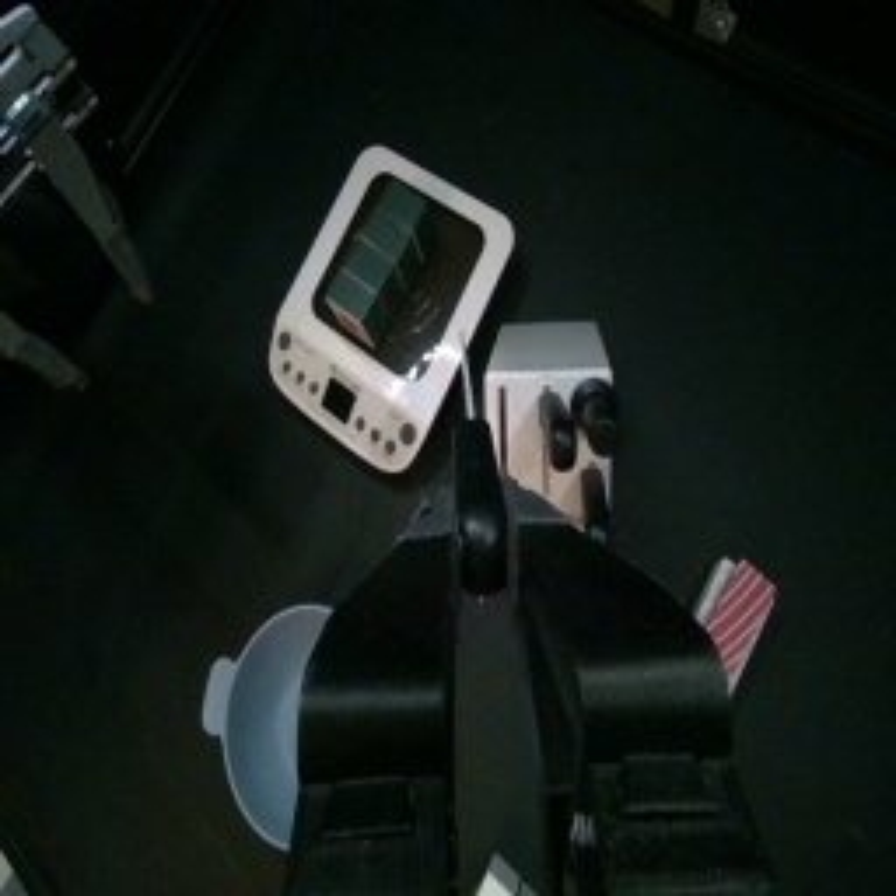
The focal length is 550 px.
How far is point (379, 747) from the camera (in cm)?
7.2
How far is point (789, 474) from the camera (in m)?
0.34
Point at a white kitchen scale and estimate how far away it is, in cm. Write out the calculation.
Pixel: (404, 271)
Edge pixels: (303, 270), (460, 348)
Apparent size = √((460 − 303)² + (348 − 270)²) = 175 px
Actual size ≈ 12.6 cm
Depth = focal length × actual size / apparent size = 550 × 12.6 / 175 = 39.6 cm
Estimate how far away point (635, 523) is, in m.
0.35
